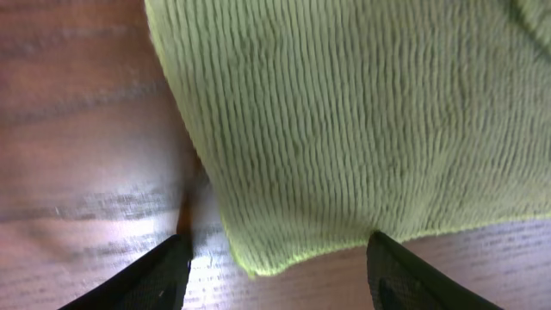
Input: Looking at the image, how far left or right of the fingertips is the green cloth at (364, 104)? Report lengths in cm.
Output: Estimate: 2.4 centimetres to the right.
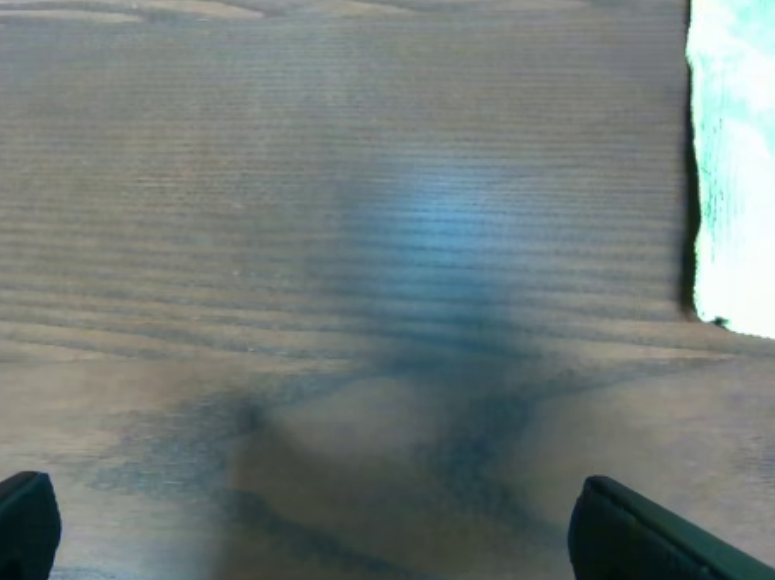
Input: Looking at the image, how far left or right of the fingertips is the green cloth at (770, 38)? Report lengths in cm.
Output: Estimate: 21.1 centimetres to the right.
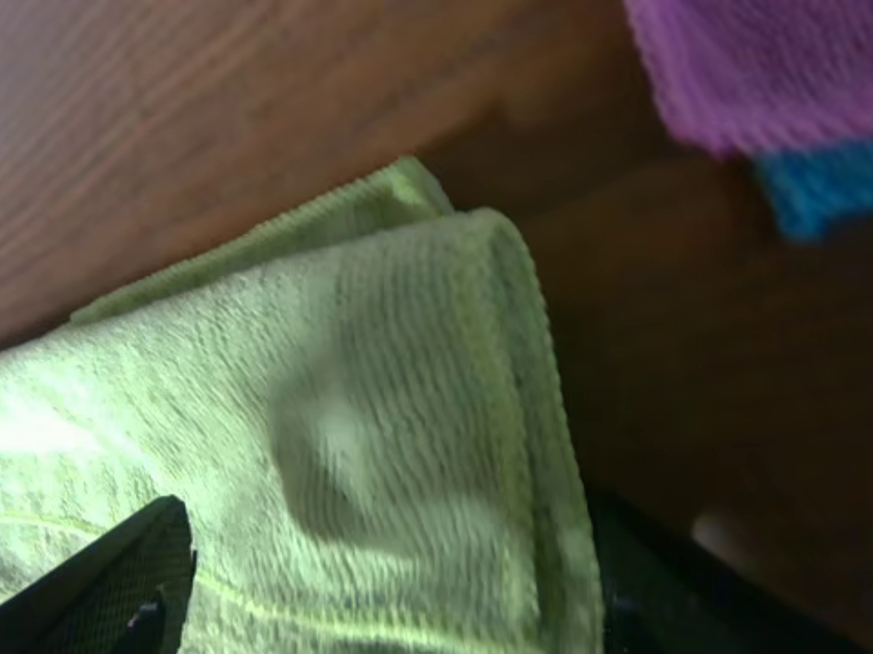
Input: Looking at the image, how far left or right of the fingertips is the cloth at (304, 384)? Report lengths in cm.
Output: Estimate: 1.3 centimetres to the left.
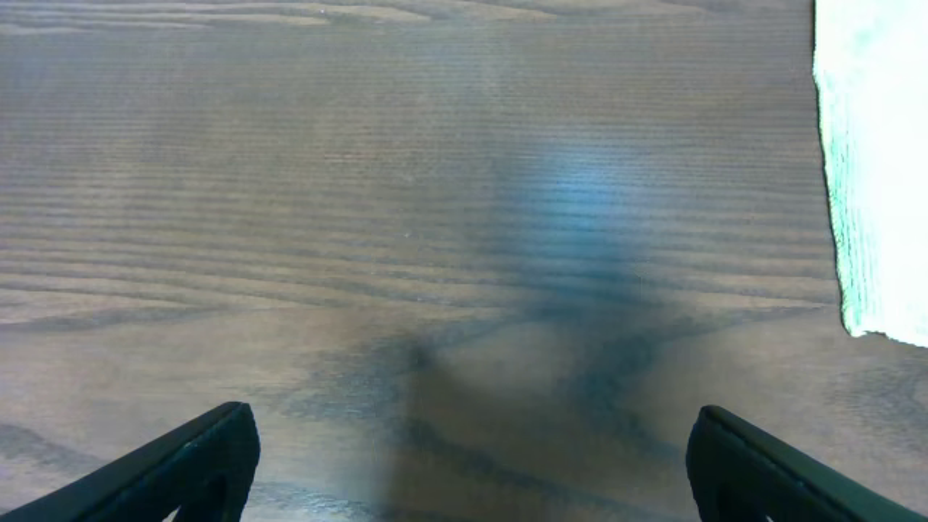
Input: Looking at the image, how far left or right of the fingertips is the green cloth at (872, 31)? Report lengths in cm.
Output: Estimate: 22.1 centimetres to the right.
